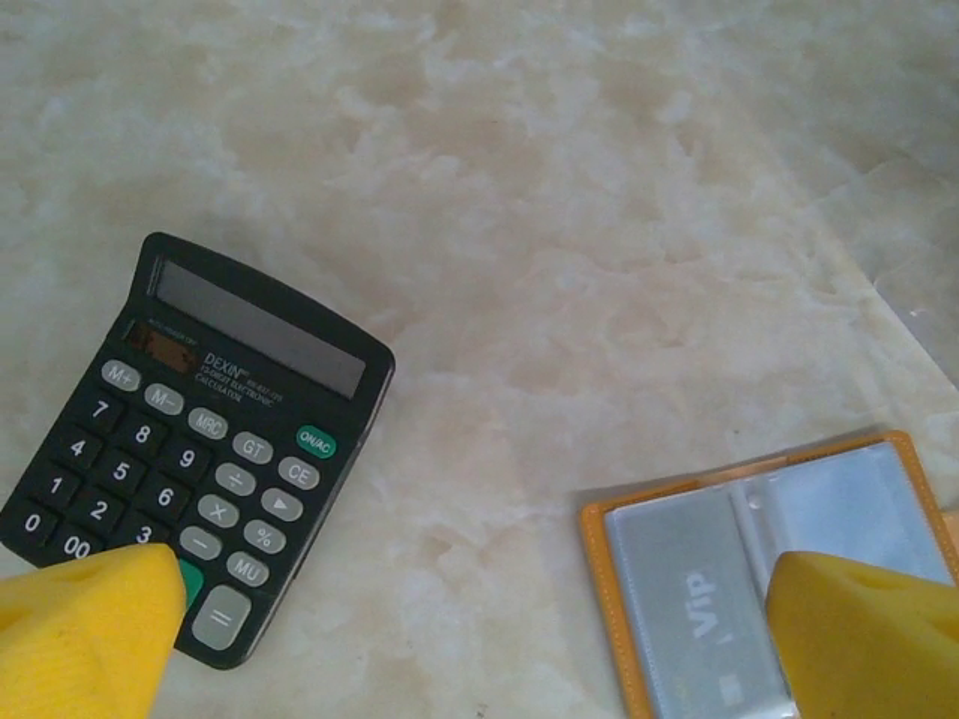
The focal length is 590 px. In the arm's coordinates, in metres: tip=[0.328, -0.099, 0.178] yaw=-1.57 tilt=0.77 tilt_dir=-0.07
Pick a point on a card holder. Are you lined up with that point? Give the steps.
Card holder: pixel (615, 601)
Going straight down, the gripper lands at: (443, 562)
Gap right in the picture: about 0.071 m
Gap up in the picture: about -0.015 m
Picture right, in the arm's axes = (cos(yaw), sin(yaw)) = (cos(-1.57), sin(-1.57)) = (0.001, -1.000)
Picture up, in the arm's axes = (-sin(yaw), cos(yaw)) = (1.000, 0.001)
Move = gap right * picture right + gap up * picture up = 0.071 * (0.001, -1.000) + (-0.015) * (1.000, 0.001) = (-0.015, -0.071) m
Goal = tip + move = (0.328, -0.099) + (-0.015, -0.071) = (0.313, -0.170) m
Length of the move = sqrt((-0.015)^2 + (-0.071)^2) = 0.073 m
Lined up (within 0.02 m)? 0.073 >= 0.02, so no
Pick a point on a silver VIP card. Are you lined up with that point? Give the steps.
Silver VIP card: pixel (697, 601)
Going straight down, the gripper lands at: (443, 562)
Gap right in the picture: about 0.105 m
Gap up in the picture: about -0.015 m
Picture right, in the arm's axes = (cos(yaw), sin(yaw)) = (cos(-1.57), sin(-1.57)) = (0.001, -1.000)
Picture up, in the arm's axes = (-sin(yaw), cos(yaw)) = (1.000, 0.001)
Move = gap right * picture right + gap up * picture up = 0.105 * (0.001, -1.000) + (-0.015) * (1.000, 0.001) = (-0.015, -0.105) m
Goal = tip + move = (0.328, -0.099) + (-0.015, -0.105) = (0.313, -0.204) m
Length of the move = sqrt((-0.015)^2 + (-0.105)^2) = 0.106 m
Lined up (within 0.02 m)? 0.106 >= 0.02, so no
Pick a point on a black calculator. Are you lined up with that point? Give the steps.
Black calculator: pixel (212, 435)
Going straight down, the gripper lands at: (443, 562)
Gap right in the picture: about -0.095 m
Gap up in the picture: about 0.048 m
Picture right, in the arm's axes = (cos(yaw), sin(yaw)) = (cos(-1.57), sin(-1.57)) = (0.001, -1.000)
Picture up, in the arm's axes = (-sin(yaw), cos(yaw)) = (1.000, 0.001)
Move = gap right * picture right + gap up * picture up = -0.095 * (0.001, -1.000) + 0.048 * (1.000, 0.001) = (0.048, 0.095) m
Goal = tip + move = (0.328, -0.099) + (0.048, 0.095) = (0.376, -0.004) m
Length of the move = sqrt(0.048^2 + 0.095^2) = 0.106 m
Lined up (within 0.02 m)? 0.106 >= 0.02, so no
